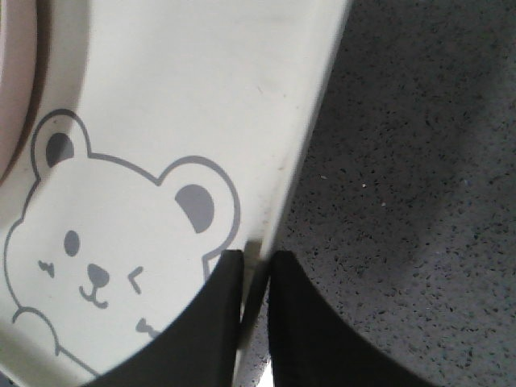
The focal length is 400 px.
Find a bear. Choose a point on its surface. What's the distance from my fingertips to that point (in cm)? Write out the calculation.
Where the fingertips would meet: at (257, 279), depth ≈ 12.0 cm
Bear: at (114, 243), depth ≈ 15.3 cm
Forward = object depth - fingertip depth = 15.3 - 12.0 = 3.3 cm
Right of the fingertips ≈ -5.4 cm
Down from the fingertips ≈ -0.6 cm
Straight-line distance = √(forward² + right² + down²) = √(3.3² + (-5.4)² + (-0.6)²) = 6.4 cm
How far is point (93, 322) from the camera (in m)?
0.157
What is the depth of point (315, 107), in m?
0.123
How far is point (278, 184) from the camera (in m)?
0.126
